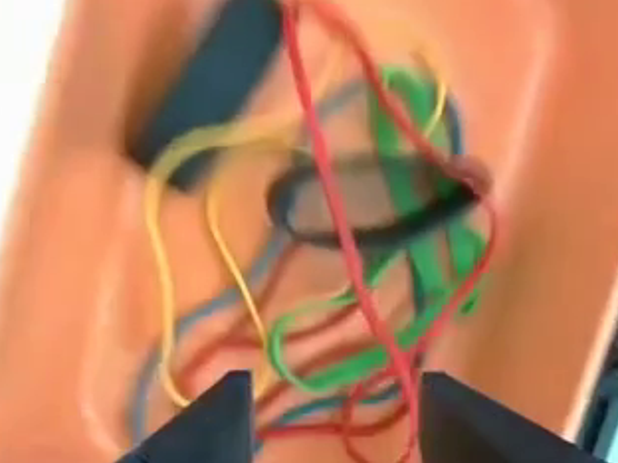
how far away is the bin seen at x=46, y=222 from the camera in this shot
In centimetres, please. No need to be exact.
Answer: 18cm
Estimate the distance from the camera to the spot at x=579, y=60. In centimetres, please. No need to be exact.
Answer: 20cm
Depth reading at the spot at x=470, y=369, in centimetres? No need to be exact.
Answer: 20cm
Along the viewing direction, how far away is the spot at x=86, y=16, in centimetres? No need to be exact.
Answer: 18cm
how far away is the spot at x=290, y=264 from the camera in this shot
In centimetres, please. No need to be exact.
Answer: 19cm
